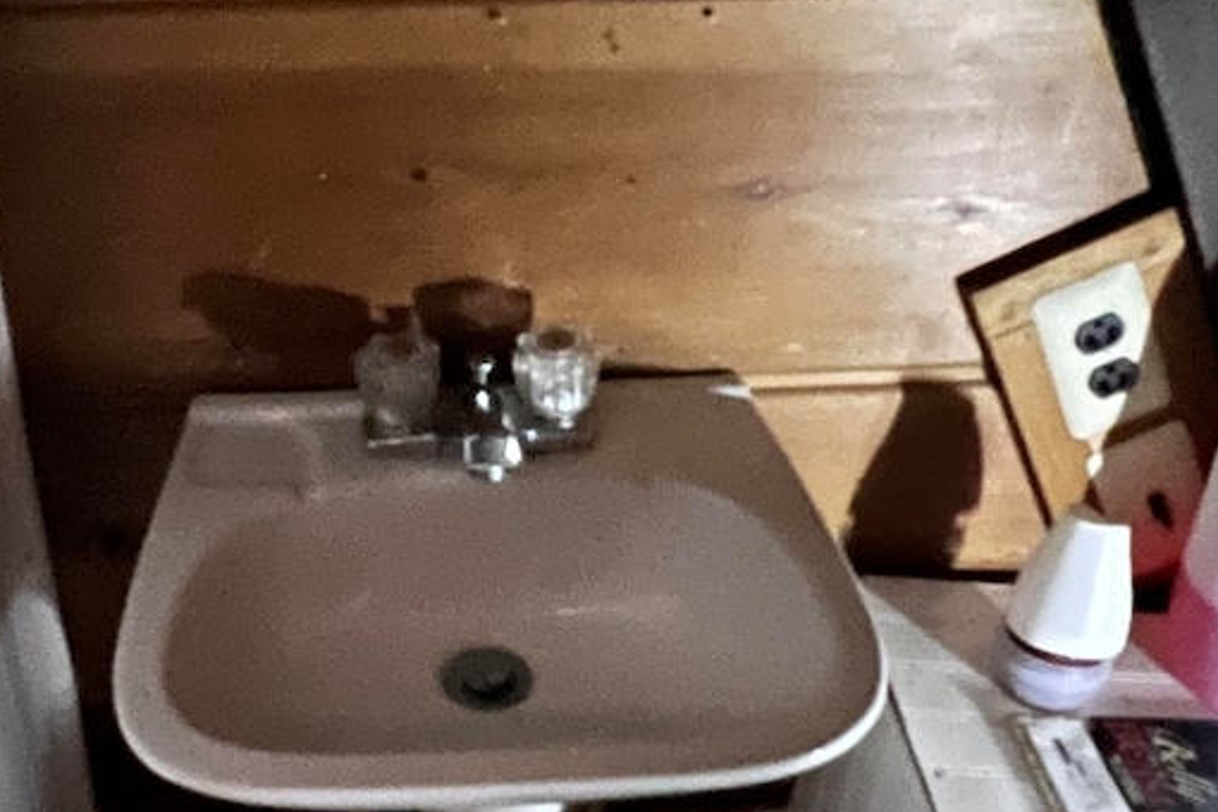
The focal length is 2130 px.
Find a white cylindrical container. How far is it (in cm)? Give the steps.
Pixel: (1068, 612)
Opposite edges: (1040, 710), (1099, 514)
Size in pixels = √((1099 − 1040)² + (710 − 514)²) = 205 px
Actual size ≈ 12.4 cm
Depth = focal length × actual size / size in pixels = 2130 × 12.4 / 205 = 128.8 cm
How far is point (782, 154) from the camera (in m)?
1.32
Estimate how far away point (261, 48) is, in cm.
127.0
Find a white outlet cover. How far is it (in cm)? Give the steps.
Pixel: (1083, 364)
Opposite edges: (1092, 273), (1109, 433)
Size in pixels = √((1109 − 1092)² + (433 − 273)²) = 161 px
Actual size ≈ 10.4 cm
Depth = focal length × actual size / size in pixels = 2130 × 10.4 / 161 = 137.6 cm
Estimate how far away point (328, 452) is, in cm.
134.3
